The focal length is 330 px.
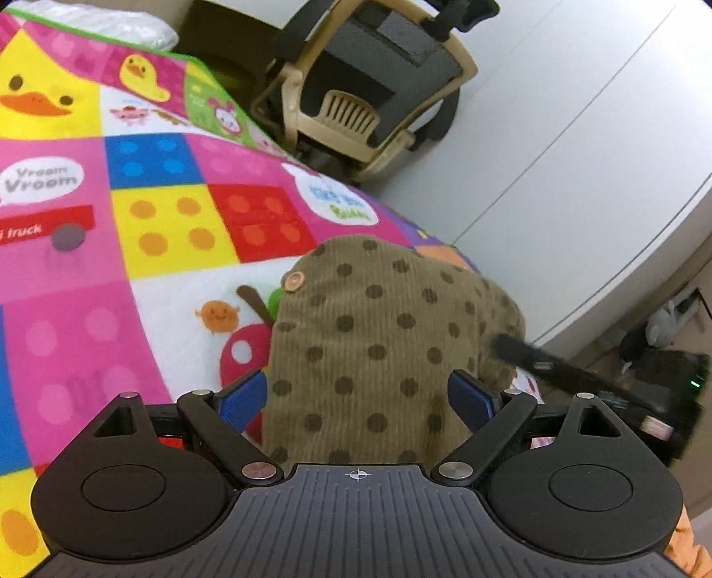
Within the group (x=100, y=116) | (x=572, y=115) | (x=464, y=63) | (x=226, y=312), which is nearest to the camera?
(x=226, y=312)

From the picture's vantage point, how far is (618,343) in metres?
0.88

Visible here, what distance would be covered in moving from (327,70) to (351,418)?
0.94 meters

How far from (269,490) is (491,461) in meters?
0.05

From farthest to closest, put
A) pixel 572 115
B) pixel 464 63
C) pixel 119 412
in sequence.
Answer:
pixel 464 63
pixel 572 115
pixel 119 412

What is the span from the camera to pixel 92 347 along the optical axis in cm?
14.5

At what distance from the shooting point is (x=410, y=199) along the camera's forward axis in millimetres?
1075

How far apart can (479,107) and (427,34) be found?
312 mm

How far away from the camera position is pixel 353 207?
17.21 inches

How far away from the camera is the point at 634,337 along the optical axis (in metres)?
0.80

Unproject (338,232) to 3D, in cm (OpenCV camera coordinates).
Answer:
(-2.0, -7.1, 37.0)

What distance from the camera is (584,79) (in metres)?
0.59

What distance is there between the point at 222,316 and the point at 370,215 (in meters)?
0.29

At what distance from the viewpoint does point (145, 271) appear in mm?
197

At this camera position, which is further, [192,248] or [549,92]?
[549,92]

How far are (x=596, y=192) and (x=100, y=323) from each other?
863 millimetres

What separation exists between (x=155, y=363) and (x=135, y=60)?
1.882 feet

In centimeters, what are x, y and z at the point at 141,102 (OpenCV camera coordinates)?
(-29.4, -26.3, 32.6)

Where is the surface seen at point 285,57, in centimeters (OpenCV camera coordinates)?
(-18.5, -62.8, 69.6)

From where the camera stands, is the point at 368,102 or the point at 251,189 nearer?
the point at 251,189

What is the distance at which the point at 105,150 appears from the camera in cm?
23.2

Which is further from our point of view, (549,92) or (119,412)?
(549,92)

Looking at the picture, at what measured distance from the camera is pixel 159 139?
28.2cm
